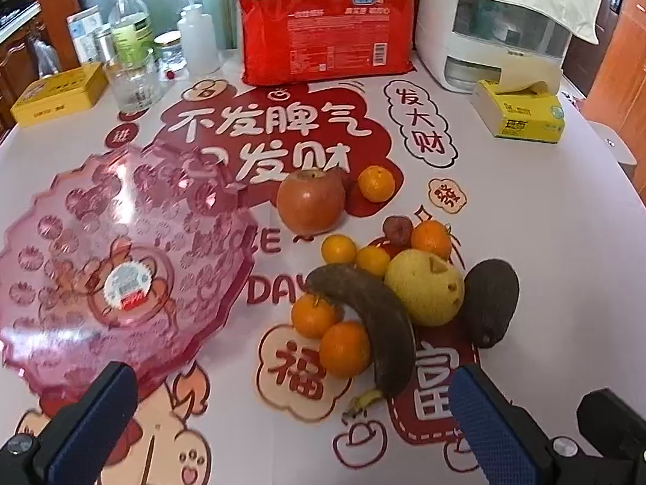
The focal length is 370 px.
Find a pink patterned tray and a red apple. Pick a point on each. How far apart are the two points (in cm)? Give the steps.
Pink patterned tray: at (132, 258), depth ≈ 37.2 cm
Red apple: at (309, 202), depth ≈ 34.8 cm
Difference across the image ≈ 19.4 cm
Depth difference = 37.2 − 34.8 = 2.4 cm
Total distance = √(difference across the image² + depth difference²) = √(19.4² + 2.4²) = 19.5 cm
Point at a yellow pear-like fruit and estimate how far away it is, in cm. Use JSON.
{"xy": [427, 283], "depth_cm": 28.5}
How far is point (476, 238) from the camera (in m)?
0.376
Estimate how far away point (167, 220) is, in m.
0.377
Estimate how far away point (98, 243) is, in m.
0.376
